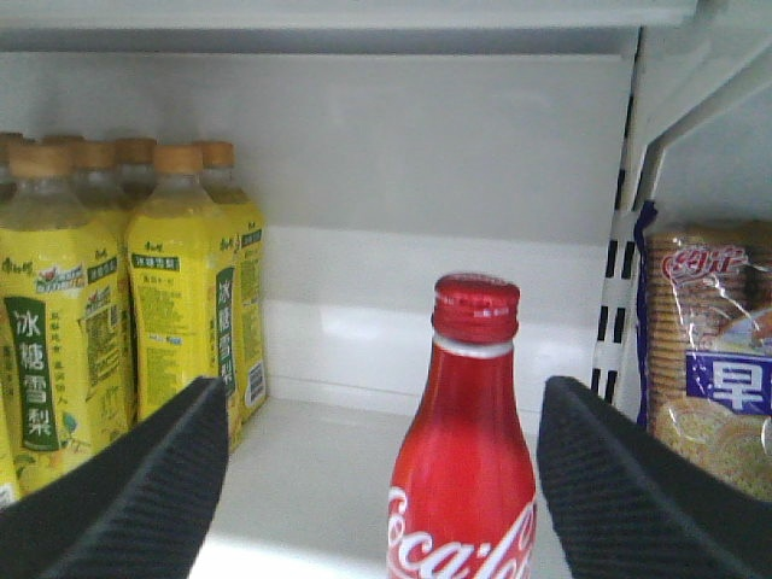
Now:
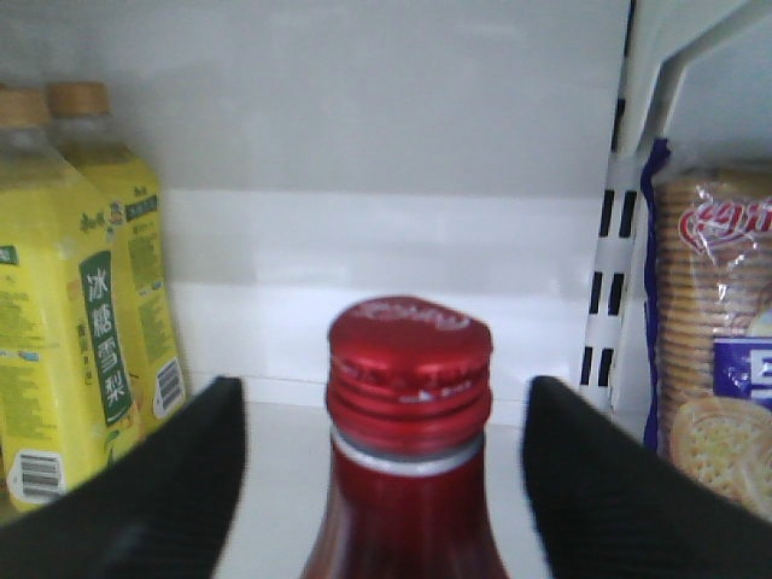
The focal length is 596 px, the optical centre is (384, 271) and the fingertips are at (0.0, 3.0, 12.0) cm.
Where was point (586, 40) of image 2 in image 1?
[596, 123]
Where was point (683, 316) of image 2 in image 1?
[665, 336]
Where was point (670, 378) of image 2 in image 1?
[655, 385]
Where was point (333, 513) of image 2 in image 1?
[432, 381]
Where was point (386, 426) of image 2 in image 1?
[465, 328]
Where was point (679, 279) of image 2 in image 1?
[662, 307]
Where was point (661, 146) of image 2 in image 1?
[649, 206]
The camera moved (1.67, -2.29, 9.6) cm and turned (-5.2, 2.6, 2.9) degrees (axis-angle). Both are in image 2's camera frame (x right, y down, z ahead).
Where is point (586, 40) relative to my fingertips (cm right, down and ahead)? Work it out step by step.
Same point in image 1: (596, 123)
Lens distortion: small
Corrected for the turn = (596, 123) rotated by (5.2, -2.6, -2.9) degrees = (562, 57)
Shift in x = 562 - 586 = -24 px
Pixels from centre = 562 - 384 = 178 px
Depth = (focal length × move right - pixels from centre × move ahead) / shift = (596 × 1.67 - 178 × 9.6) / (-24) = (995.32 - 1708.8) / (-24) = -713.48 / (-24) = 29.7 cm
Right of the camera = (x - centre x) × depth / focal length = (586 - 384) × 29.7 / 596 = 10.1 cm
Down from the camera = (y - centre y) × depth / focal length = (40 - 271) × 29.7 / 596 = -11.5 cm
Offset = (right, down, depth) - fingertips = (10.1, -11.5, 29.7) - (0.0, 3.0, 12.0) = (10.1, -14.5, 17.7) cm
Between the fingers? no
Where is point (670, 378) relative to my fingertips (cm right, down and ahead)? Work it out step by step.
Same point in image 1: (655, 385)
Lens distortion: small
Corrected for the turn = (655, 385) rotated by (5.2, -2.6, -2.9) degrees = (624, 315)
Shift in y = 315 - 378 = -63 px
Pixels from centre = 315 - 271 = 44 px
Depth = (focal length × move down - pixels from centre × move ahead) / shift = (596 × (-2.29) - 44 × 9.6) / (-63) = (-1364.84 - 422.4) / (-63) = -1787.24 / (-63) = 28.4 cm
Right of the camera ≈ 13.4 cm
Down from the camera ≈ 5.0 cm
Offset = (right, down, depth) - fingertips = (13.4, 5.0, 28.4) - (0.0, 3.0, 12.0) = (13.4, 2.0, 16.4) cm
Between the fingers? no
